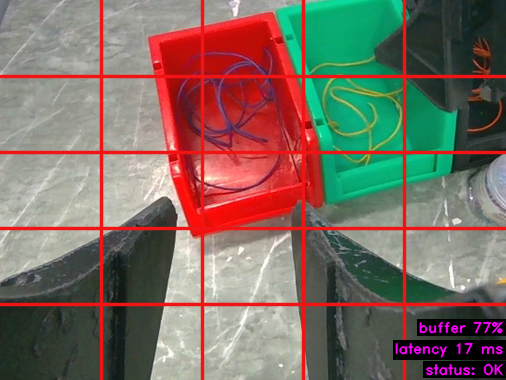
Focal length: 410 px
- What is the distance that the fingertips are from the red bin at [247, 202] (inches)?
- ~7.7 inches
